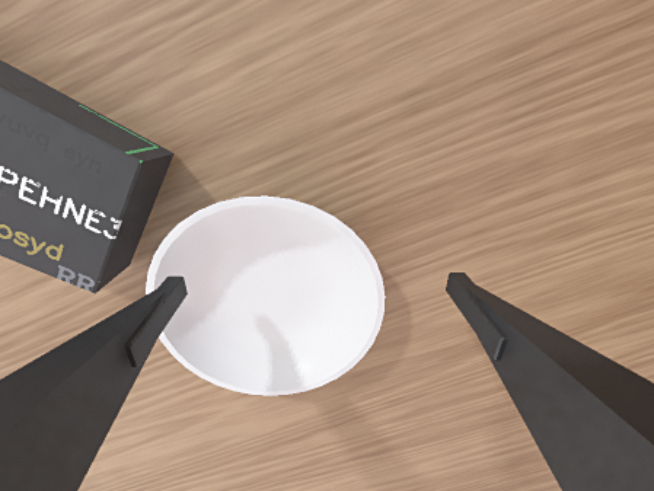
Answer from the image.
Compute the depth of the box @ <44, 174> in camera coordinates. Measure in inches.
3.8 in
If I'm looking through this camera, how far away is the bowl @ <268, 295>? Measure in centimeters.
14.7 cm
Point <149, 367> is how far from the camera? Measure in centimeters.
16.6 cm
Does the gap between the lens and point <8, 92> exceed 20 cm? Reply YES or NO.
NO
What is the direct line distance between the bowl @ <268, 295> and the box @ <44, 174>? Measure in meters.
0.096 m
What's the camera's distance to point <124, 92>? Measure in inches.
4.4 in
